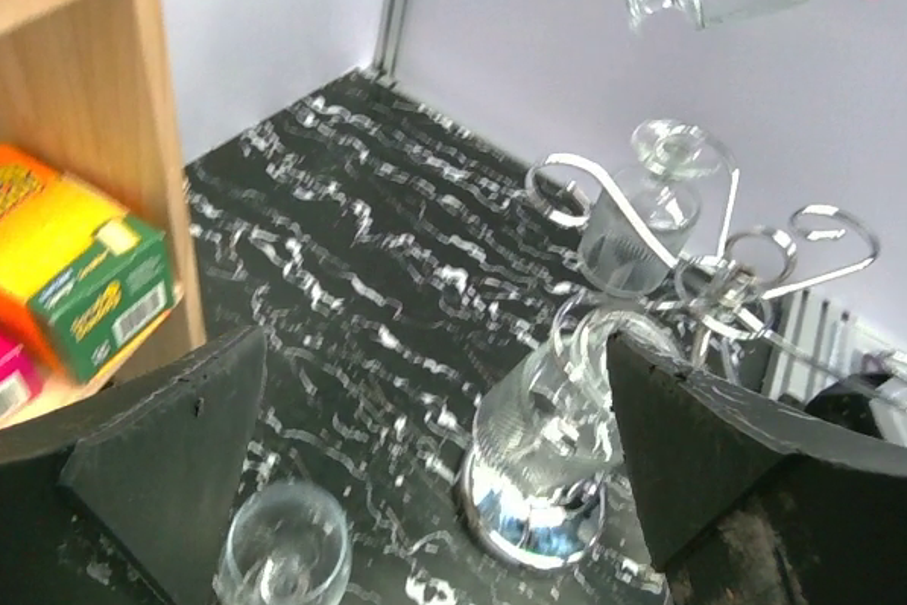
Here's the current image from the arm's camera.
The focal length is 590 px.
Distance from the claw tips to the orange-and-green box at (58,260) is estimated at 0.239 meters.
